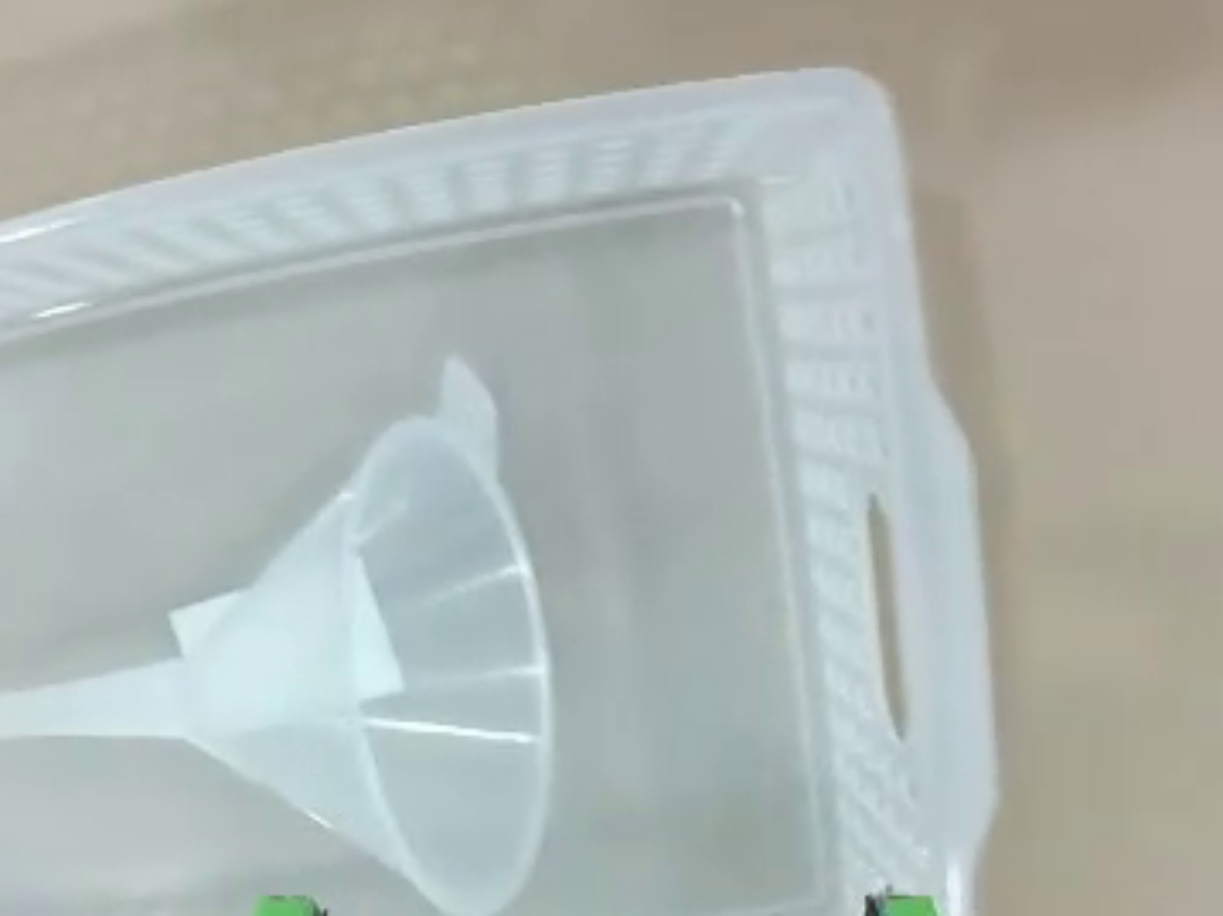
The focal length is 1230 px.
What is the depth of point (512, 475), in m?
0.289
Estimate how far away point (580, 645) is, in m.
0.300
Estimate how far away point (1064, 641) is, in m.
0.304
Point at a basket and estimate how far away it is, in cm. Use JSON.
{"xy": [884, 488], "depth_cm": 23.5}
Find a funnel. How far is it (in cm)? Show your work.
Location: (373, 675)
Endpoints: (252, 582), (492, 913)
Apparent size = sqrt((492 - 252)^2 + (913 - 582)^2) = 409 px
Physical size ≈ 10.5 cm
Depth = focal length * physical size / apparent size = 1230 * 10.5 / 409 = 31.6 cm
